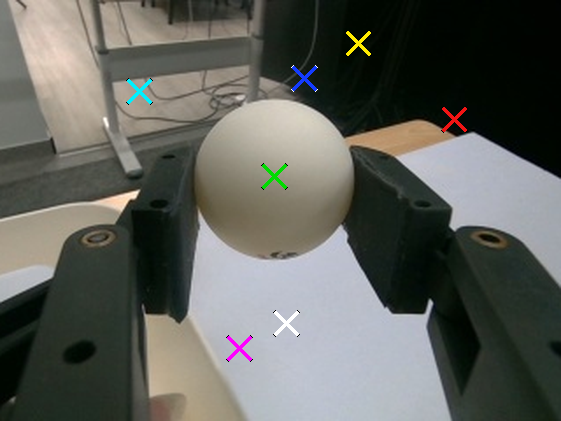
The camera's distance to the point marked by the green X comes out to 3.8 inches.
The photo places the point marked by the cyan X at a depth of 89.2 inches.
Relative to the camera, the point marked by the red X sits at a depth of 61.2 inches.
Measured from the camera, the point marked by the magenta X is 12.2 inches away.
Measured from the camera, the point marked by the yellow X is 68.9 inches away.
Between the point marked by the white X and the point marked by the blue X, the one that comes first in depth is the point marked by the white X.
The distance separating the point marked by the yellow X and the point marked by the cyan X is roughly 52.1 inches.
